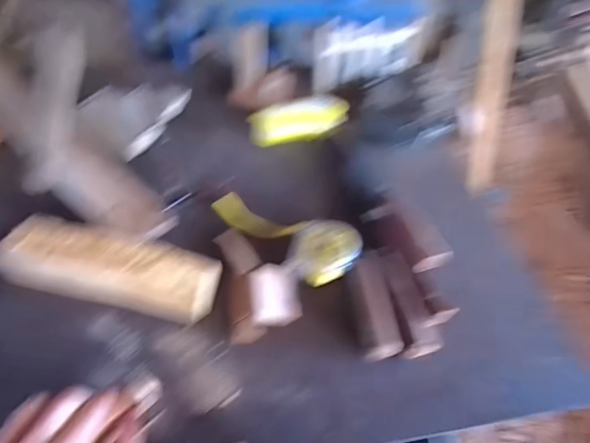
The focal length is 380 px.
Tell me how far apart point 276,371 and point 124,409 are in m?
0.138

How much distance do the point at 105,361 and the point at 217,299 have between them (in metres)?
0.121

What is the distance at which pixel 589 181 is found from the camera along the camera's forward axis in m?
1.557

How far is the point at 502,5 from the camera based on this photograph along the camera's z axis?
3.421 ft

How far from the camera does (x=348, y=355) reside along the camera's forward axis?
373 millimetres

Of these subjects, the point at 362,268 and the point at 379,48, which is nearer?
the point at 362,268

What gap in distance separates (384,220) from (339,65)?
0.316 m

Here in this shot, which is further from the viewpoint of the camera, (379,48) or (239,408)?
(379,48)

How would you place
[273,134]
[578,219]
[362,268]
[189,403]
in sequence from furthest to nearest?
[578,219]
[273,134]
[362,268]
[189,403]

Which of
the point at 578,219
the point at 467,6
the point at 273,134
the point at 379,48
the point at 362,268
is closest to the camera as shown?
the point at 362,268

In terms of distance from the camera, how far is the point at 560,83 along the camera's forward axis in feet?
6.278

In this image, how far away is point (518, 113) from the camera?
6.217 ft

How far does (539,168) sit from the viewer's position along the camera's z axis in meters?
1.700

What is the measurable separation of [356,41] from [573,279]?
1481 mm

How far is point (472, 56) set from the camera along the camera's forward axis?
4.445 feet

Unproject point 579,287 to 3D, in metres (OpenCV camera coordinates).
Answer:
(1.146, 0.269, 1.524)

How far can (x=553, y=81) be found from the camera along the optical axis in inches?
76.43

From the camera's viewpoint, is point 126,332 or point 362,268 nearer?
point 126,332

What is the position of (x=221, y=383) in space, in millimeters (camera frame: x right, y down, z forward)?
(-70, 155, 353)

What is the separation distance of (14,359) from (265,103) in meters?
0.467

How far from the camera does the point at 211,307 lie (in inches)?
15.28

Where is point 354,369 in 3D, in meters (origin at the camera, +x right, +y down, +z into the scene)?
(0.058, 0.146, 0.365)

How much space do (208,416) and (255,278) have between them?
13.9 cm
